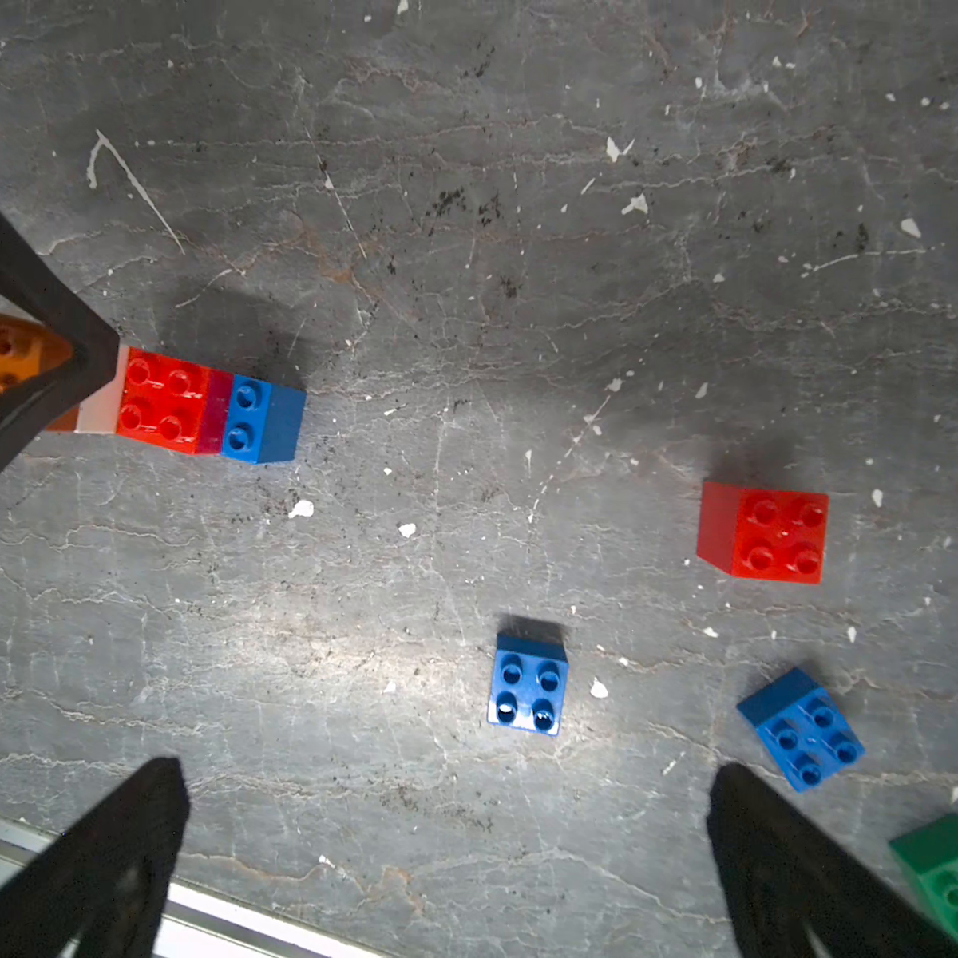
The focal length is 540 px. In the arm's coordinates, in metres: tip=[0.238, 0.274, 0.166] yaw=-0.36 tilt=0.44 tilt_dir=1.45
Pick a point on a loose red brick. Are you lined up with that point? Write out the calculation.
Loose red brick: at (765, 534)
Where the gripper would land: (495, 585)
Error right in the image: about 0.102 m
Error up in the image: about 0.030 m
Image right, in the arm's axes = (cos(yaw), sin(yaw)) = (cos(-0.36), sin(-0.36)) = (0.936, -0.352)
Image up, in the arm's axes = (-sin(yaw), cos(yaw)) = (0.352, 0.936)
Move = error right * image right + error up * image up = 0.102 * (0.936, -0.352) + 0.030 * (0.352, 0.936) = (0.106, -0.008) m
Target = tip + move = (0.238, 0.274) + (0.106, -0.008) = (0.344, 0.266) m
Length of the move = sqrt(0.106^2 + (-0.008)^2) = 0.106 m
Lined up (within 0.02 m)? 0.106 >= 0.02, so no
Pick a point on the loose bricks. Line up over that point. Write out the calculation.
Loose bricks: at (529, 683)
Where the gripper would land: (495, 585)
Error right in the image: about 0.016 m
Error up in the image: about -0.035 m
Image right, in the arm's axes = (cos(yaw), sin(yaw)) = (cos(-0.36), sin(-0.36)) = (0.936, -0.352)
Image up, in the arm's axes = (-sin(yaw), cos(yaw)) = (0.352, 0.936)
Move = error right * image right + error up * image up = 0.016 * (0.936, -0.352) + (-0.035) * (0.352, 0.936) = (0.003, -0.038) m
Target = tip + move = (0.238, 0.274) + (0.003, -0.038) = (0.241, 0.236) m
Length of the move = sqrt(0.003^2 + (-0.038)^2) = 0.038 m
Lined up before moving (within 0.02 m)? 0.038 >= 0.02, so no
